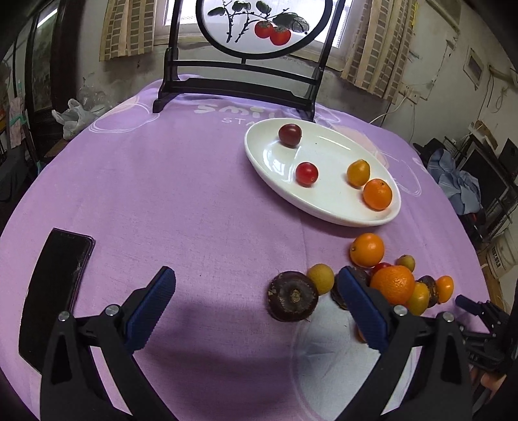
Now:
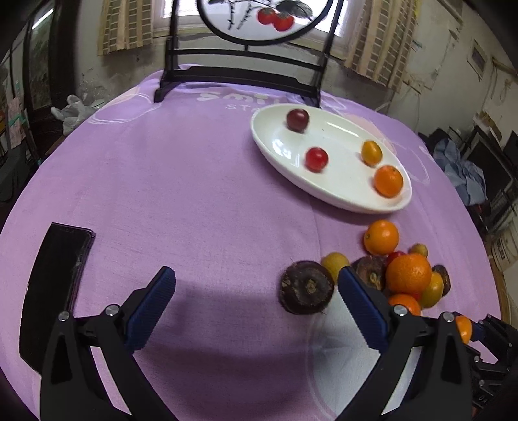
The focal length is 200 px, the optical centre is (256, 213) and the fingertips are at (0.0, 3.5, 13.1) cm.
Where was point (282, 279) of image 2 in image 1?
[269, 288]
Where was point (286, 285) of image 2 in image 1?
[271, 294]
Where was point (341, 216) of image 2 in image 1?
[329, 229]
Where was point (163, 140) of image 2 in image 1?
[161, 152]
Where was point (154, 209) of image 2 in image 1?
[151, 219]
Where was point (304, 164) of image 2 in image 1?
[294, 179]
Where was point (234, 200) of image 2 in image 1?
[226, 213]
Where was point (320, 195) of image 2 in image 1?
[308, 209]
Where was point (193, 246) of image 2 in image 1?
[187, 256]
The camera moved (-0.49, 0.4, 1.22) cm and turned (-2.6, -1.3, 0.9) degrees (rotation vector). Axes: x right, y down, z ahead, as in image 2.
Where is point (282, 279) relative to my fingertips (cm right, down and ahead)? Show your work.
In image 1: (269, 288)
Lens distortion: small
Without the rotation = (269, 288) rotated by (2.6, 1.3, -0.9) degrees = (274, 278)
Parallax in x = 274 - 282 = -8 px, too small to triangulate
Estimated depth ≈ 14.3 cm
Right of the camera ≈ 2.0 cm
Down from the camera ≈ 5.0 cm
From the fingertips = (right, down, depth) - fingertips = (2.0, 5.0, 14.3) - (0.0, 3.5, 13.1) = (2.0, 1.5, 1.2) cm
Between the fingers? maybe
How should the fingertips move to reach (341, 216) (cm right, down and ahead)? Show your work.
In image 1: (329, 229)
Lens distortion: small
Without the rotation = (329, 229) rotated by (2.6, 1.3, -0.9) degrees = (334, 219)
Parallax in x = 334 - 341 = -7 px, too small to triangulate
Estimated depth ≈ 20.9 cm
Right of the camera ≈ 9.6 cm
Down from the camera ≈ 0.3 cm
From the fingertips = (right, down, depth) - fingertips = (9.6, 0.3, 20.9) - (0.0, 3.5, 13.1) = (9.6, -3.2, 7.8) cm
Between the fingers? no
